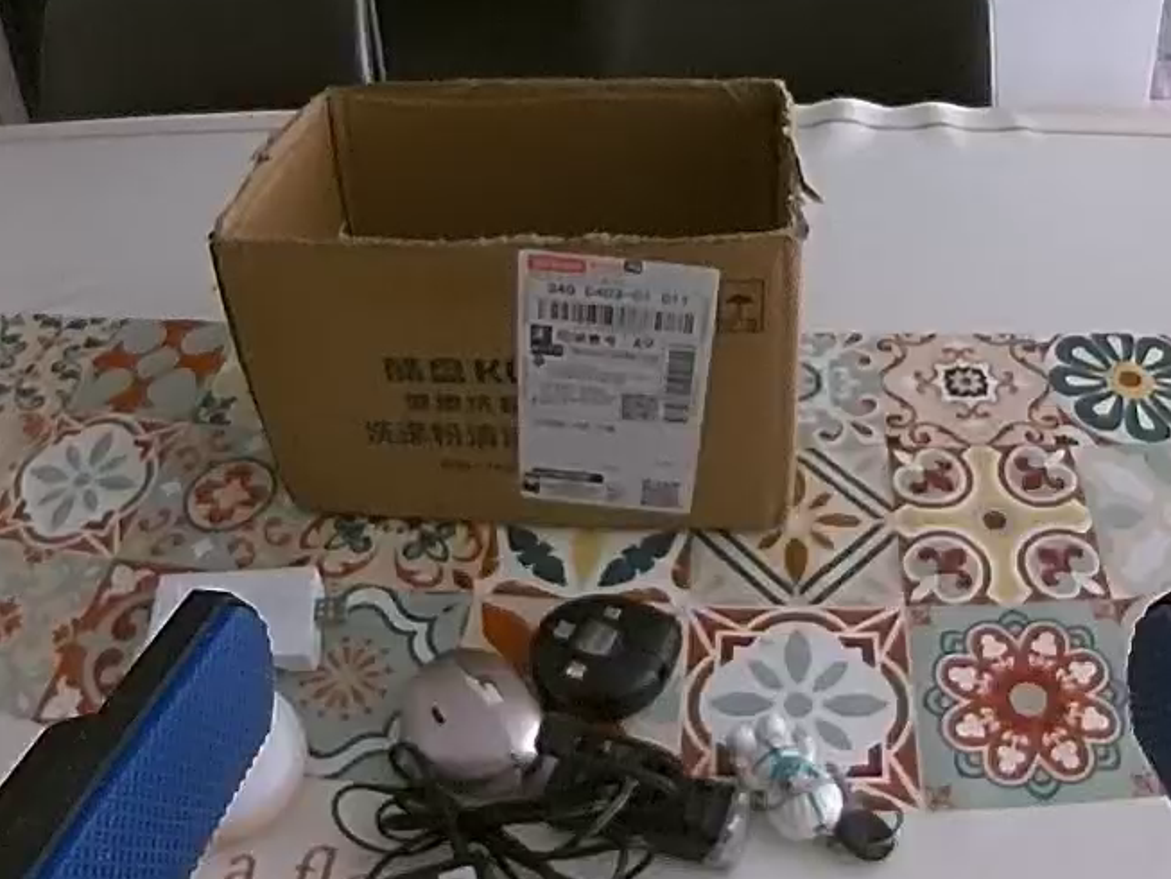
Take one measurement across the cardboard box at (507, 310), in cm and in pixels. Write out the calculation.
Real size ≈ 20.6 cm
Edge pixels: (507, 83), (507, 519)
Apparent size = 519 − 83 = 436 px
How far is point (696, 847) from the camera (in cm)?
34.1
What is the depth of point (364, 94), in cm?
52.4
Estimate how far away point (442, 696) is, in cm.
37.9
